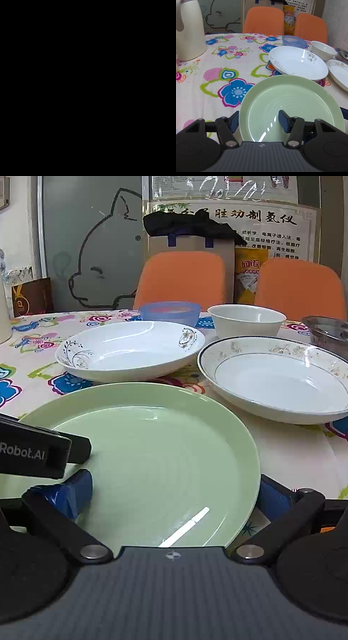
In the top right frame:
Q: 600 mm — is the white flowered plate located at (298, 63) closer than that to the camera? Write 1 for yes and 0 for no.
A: 1
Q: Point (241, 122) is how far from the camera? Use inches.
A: Around 5.1 in.
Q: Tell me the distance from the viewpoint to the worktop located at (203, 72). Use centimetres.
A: It's roughly 25.8 cm from the lens.
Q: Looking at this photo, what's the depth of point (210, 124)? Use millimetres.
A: Close to 86 mm.
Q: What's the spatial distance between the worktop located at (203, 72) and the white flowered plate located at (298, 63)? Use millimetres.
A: Close to 285 mm.
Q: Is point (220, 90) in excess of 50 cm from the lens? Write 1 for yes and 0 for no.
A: 0
